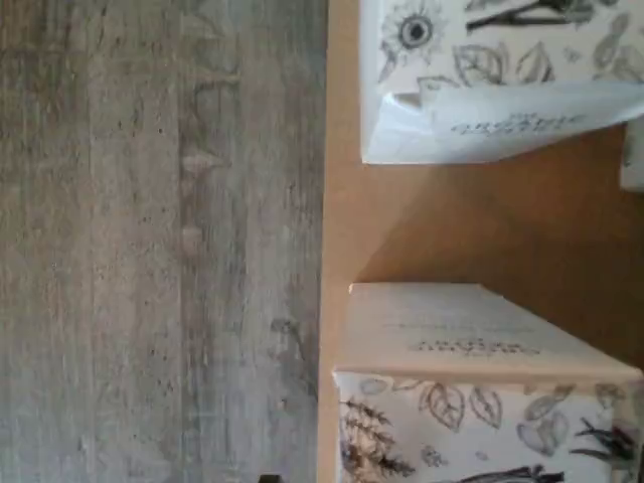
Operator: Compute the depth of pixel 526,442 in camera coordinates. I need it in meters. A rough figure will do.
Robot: Approximately 0.12 m.
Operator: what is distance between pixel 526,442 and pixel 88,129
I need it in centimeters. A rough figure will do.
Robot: Approximately 34 cm.
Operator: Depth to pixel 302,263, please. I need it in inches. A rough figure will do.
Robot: Approximately 15 in.
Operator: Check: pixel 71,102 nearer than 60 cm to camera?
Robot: Yes.
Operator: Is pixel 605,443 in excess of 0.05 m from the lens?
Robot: Yes.
